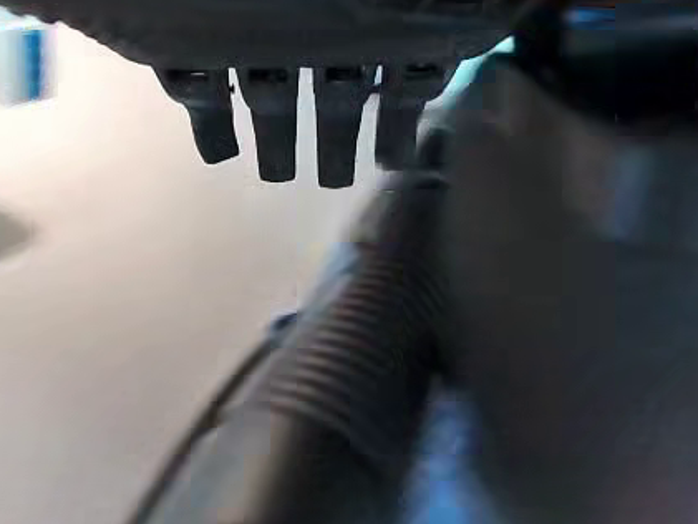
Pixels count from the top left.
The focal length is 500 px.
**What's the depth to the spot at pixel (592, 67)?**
It's roughly 65 millimeters from the lens.

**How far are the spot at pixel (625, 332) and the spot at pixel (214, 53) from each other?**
Straight line: 75 millimeters.

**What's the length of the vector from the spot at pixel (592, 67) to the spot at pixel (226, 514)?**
Approximately 81 millimeters.

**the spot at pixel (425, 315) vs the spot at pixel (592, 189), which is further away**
It would be the spot at pixel (425, 315).

